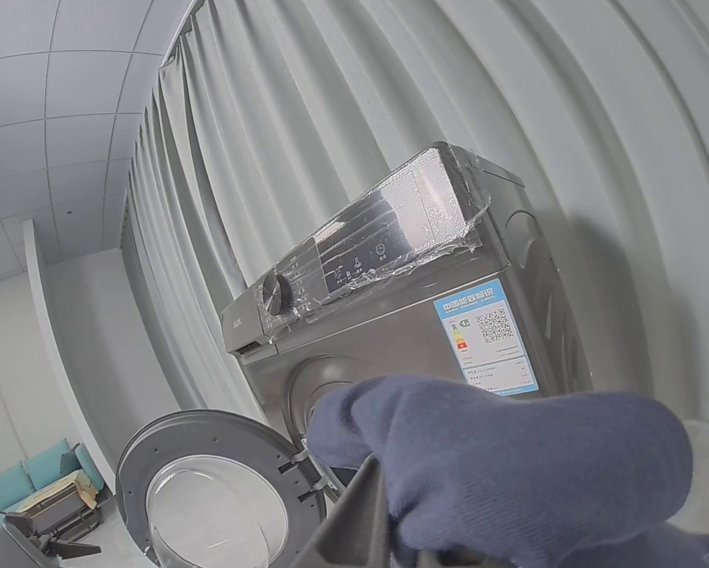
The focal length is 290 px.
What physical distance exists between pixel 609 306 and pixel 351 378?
2.196ft

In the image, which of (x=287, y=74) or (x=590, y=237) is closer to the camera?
(x=590, y=237)

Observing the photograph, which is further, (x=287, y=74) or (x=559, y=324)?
(x=287, y=74)

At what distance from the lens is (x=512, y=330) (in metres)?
0.221

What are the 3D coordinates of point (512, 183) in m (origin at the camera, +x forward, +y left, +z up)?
(0.403, -0.245, 0.163)

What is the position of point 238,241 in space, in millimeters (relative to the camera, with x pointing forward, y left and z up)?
(1425, 583, 214)

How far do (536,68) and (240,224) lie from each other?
1329 millimetres

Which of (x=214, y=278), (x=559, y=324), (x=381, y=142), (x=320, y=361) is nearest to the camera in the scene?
(x=559, y=324)

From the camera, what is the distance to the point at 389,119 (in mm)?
780

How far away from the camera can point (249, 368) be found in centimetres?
59.0

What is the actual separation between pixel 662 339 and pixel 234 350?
1.000m

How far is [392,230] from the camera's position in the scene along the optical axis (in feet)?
0.888

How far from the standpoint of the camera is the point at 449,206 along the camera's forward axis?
0.227 metres

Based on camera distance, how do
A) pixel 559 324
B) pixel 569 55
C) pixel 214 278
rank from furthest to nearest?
pixel 214 278 > pixel 569 55 > pixel 559 324

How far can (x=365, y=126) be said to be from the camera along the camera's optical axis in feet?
3.031

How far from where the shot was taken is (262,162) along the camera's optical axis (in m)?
1.193

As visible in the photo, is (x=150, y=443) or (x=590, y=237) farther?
(x=590, y=237)

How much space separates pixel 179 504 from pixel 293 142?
113.8 centimetres

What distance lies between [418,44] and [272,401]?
966mm

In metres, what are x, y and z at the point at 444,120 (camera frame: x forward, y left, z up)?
(0.713, -0.236, 0.452)

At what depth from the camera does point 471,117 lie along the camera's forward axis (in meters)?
0.641

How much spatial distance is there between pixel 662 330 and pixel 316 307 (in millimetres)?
790

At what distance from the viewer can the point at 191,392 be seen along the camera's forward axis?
230.5 cm
